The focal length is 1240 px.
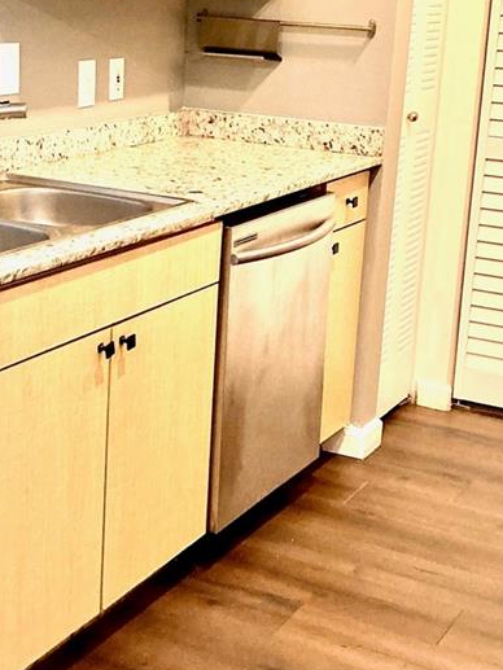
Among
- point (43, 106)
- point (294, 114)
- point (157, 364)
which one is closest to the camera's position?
point (157, 364)

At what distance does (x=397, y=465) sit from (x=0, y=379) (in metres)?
1.96

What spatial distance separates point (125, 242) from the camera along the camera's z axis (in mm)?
2440

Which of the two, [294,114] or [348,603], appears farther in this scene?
[294,114]

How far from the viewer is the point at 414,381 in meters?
4.45

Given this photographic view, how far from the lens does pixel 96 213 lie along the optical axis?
114 inches

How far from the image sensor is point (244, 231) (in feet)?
9.71

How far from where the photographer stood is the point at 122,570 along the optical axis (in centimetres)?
271

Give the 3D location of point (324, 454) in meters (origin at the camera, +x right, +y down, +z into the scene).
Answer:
(0.22, 0.37, 3.93)

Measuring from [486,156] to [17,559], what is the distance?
2.44m

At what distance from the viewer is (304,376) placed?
11.3 feet

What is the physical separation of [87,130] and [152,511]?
3.86 ft

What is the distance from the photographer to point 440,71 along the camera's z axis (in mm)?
4143

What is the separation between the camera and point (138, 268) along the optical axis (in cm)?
256

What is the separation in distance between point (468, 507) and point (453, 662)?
2.76 feet

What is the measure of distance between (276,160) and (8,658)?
5.62 ft

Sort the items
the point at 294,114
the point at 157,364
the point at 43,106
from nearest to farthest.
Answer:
1. the point at 157,364
2. the point at 43,106
3. the point at 294,114

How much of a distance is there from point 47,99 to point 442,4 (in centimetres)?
150

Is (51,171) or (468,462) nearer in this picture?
(51,171)

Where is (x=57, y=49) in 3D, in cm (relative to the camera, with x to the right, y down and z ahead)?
(-52, -76, 323)

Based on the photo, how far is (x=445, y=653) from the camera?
287 cm

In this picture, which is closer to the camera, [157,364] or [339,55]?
[157,364]

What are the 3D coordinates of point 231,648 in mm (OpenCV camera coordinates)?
(-48, 684, 2791)
